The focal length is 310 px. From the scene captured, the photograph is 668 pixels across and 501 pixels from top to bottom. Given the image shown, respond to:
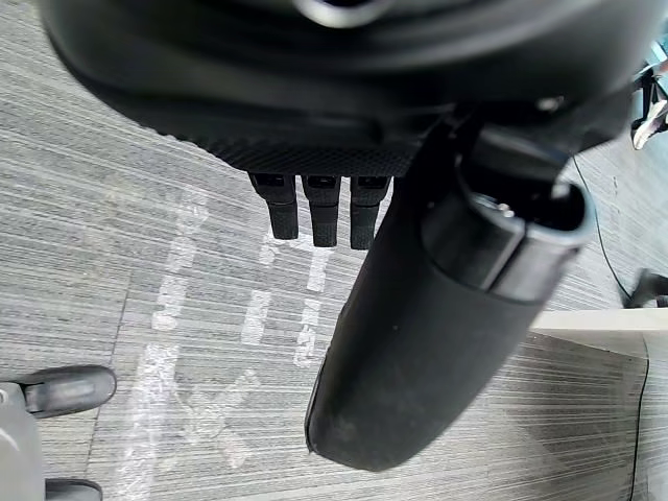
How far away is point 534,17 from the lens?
38mm

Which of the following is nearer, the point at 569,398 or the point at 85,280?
the point at 85,280

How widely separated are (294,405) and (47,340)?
446mm

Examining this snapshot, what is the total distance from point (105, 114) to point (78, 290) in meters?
0.312

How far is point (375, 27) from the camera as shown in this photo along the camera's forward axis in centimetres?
4.0

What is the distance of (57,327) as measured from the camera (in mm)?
479

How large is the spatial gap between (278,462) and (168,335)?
348mm

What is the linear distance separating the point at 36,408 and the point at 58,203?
1.038 feet

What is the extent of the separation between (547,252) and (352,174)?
0.049 metres

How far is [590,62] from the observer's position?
1.63 inches

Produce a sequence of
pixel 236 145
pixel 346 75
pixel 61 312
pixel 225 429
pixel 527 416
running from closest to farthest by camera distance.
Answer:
pixel 346 75
pixel 236 145
pixel 61 312
pixel 225 429
pixel 527 416

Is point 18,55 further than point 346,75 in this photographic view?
Yes

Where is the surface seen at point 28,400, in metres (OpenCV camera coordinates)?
(-0.464, 0.195, 0.437)

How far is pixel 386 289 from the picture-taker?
59mm

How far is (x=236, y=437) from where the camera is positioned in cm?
61.2

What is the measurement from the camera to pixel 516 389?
3.484 ft

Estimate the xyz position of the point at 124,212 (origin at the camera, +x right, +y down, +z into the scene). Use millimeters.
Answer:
(-394, -94, 544)

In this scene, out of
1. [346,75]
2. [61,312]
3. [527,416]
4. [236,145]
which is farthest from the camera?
[527,416]

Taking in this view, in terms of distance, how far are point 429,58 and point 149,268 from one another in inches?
24.79

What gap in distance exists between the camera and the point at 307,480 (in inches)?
26.43

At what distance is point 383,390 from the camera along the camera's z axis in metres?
0.066

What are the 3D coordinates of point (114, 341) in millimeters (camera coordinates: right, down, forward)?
(-391, 127, 515)

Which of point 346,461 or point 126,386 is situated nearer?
point 346,461
